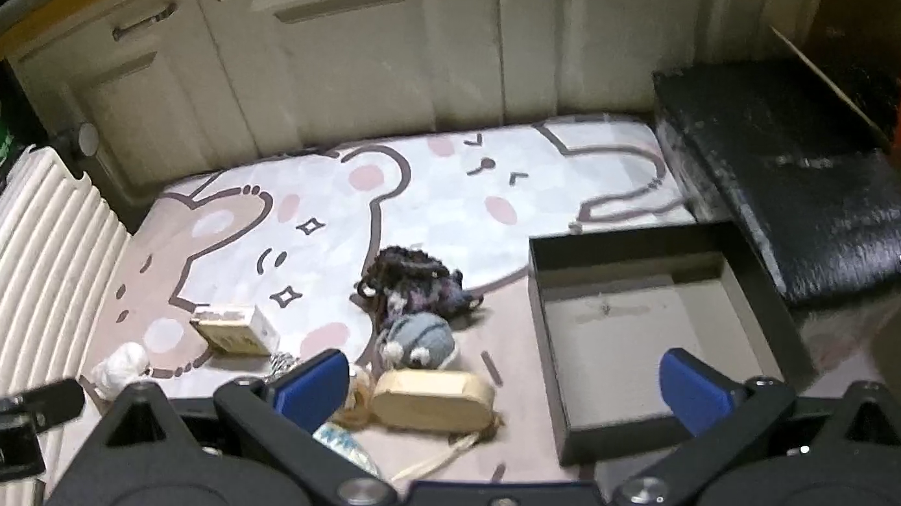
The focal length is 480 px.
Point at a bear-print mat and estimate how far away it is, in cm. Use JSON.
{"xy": [432, 186], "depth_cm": 55.7}
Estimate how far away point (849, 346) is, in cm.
45.0
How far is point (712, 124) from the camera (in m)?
0.496
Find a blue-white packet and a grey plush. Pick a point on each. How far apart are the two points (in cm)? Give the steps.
Blue-white packet: at (345, 441), depth ≈ 32.1 cm
Grey plush: at (420, 337), depth ≈ 35.7 cm
Gap across the image ≈ 9.3 cm
Depth gap = 35.7 - 32.1 = 3.6 cm
Total distance = √(gap across the image² + depth gap²) = √(9.3² + 3.6²) = 10.0 cm
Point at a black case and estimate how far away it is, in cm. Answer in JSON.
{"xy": [796, 172], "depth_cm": 43.3}
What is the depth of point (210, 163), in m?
0.609
